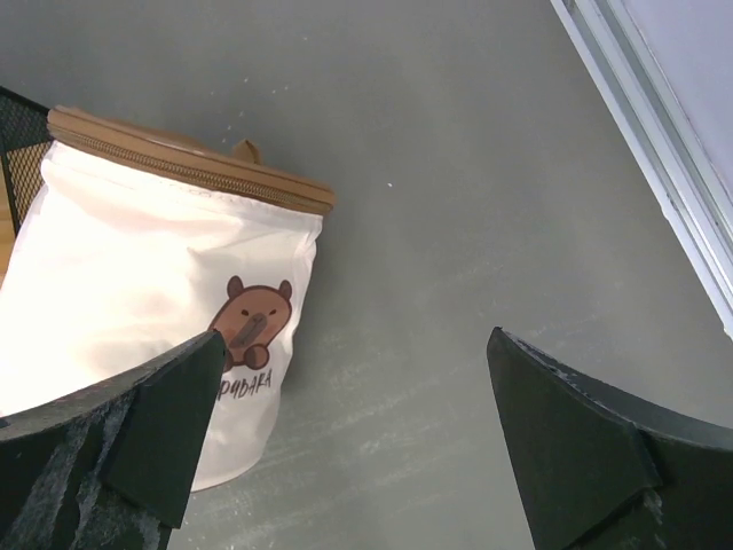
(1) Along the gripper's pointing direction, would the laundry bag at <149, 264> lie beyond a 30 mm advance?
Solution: yep
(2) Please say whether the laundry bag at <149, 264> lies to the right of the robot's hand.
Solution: nope
